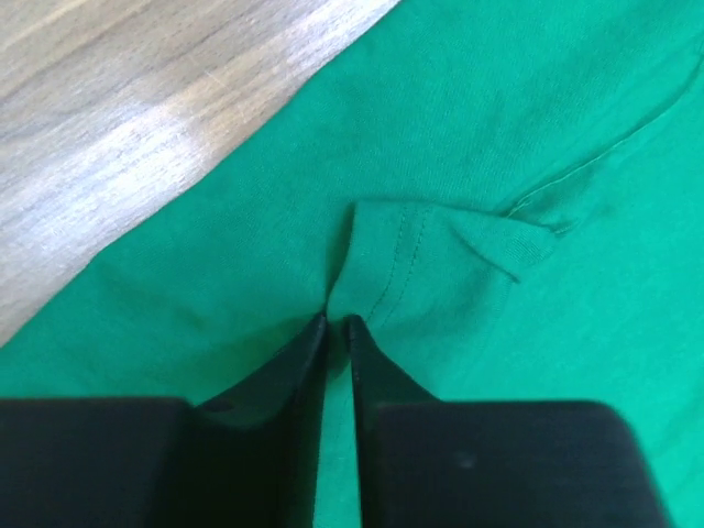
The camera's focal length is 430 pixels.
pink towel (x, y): Not in the image.
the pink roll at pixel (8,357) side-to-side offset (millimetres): Not visible.
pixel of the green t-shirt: (440,166)
